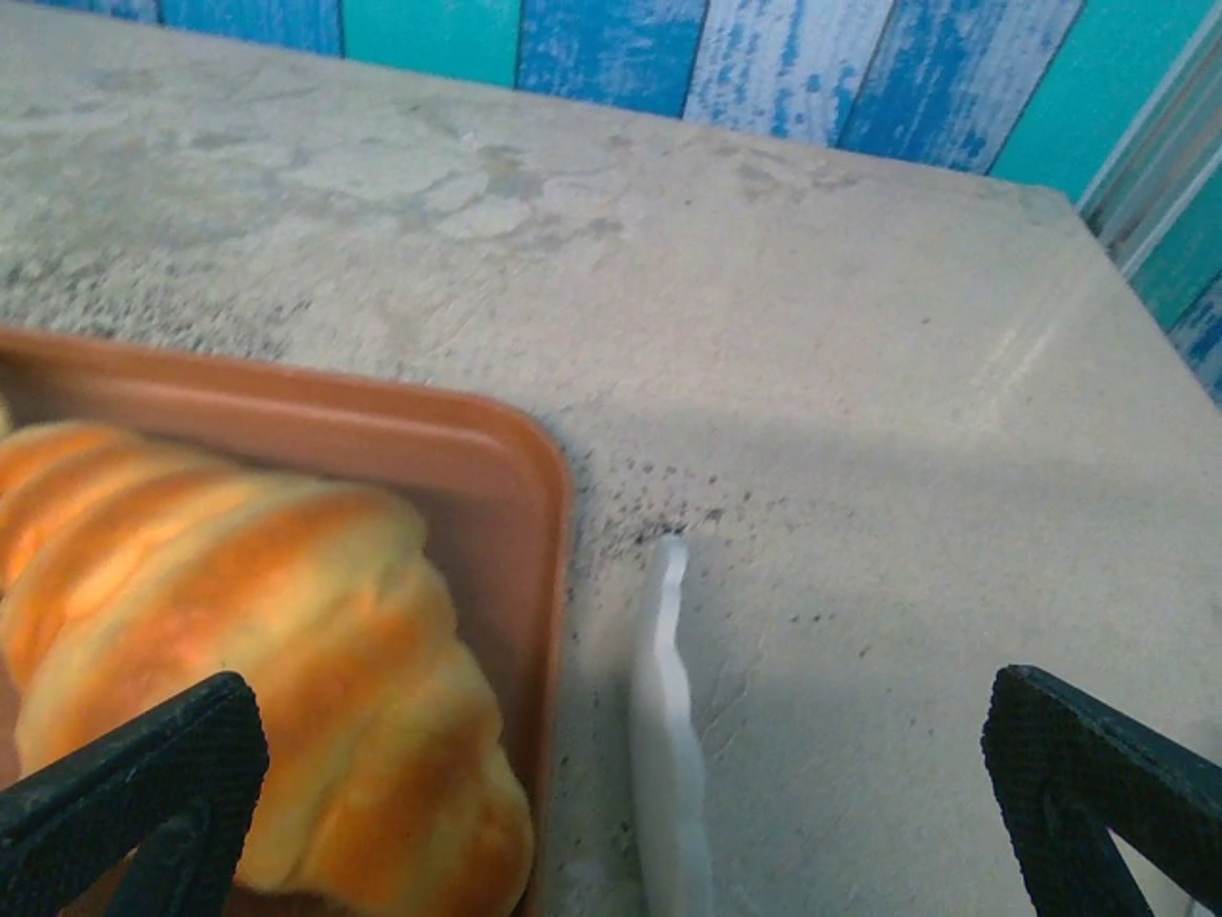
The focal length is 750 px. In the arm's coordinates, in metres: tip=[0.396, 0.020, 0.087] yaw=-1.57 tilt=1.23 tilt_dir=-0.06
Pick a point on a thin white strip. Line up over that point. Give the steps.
Thin white strip: pixel (671, 736)
Going straight down, the gripper lands at: (556, 871)
Error right in the picture: about 0.018 m
Error up in the picture: about 0.018 m
Picture right, in the arm's axes = (cos(yaw), sin(yaw)) = (cos(-1.57), sin(-1.57)) = (0.001, -1.000)
Picture up, in the arm's axes = (-sin(yaw), cos(yaw)) = (1.000, 0.001)
Move = error right * picture right + error up * picture up = 0.018 * (0.001, -1.000) + 0.018 * (1.000, 0.001) = (0.018, -0.018) m
Target = tip + move = (0.396, 0.020) + (0.018, -0.018) = (0.414, 0.002) m
Distance to move = sqrt(0.018^2 + (-0.018)^2) = 0.025 m
Lined up before the move (within 0.02 m)? 0.025 >= 0.02, so no
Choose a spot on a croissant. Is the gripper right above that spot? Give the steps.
Croissant: pixel (249, 612)
Going straight down, the gripper lands at: (556, 871)
Error right in the picture: about -0.059 m
Error up in the picture: about 0.024 m
Picture right, in the arm's axes = (cos(yaw), sin(yaw)) = (cos(-1.57), sin(-1.57)) = (0.001, -1.000)
Picture up, in the arm's axes = (-sin(yaw), cos(yaw)) = (1.000, 0.001)
Move = error right * picture right + error up * picture up = -0.059 * (0.001, -1.000) + 0.024 * (1.000, 0.001) = (0.024, 0.059) m
Target = tip + move = (0.396, 0.020) + (0.024, 0.059) = (0.420, 0.079) m
Distance to move = sqrt(0.024^2 + 0.059^2) = 0.064 m
Lined up (within 0.02 m)? 0.064 >= 0.02, so no
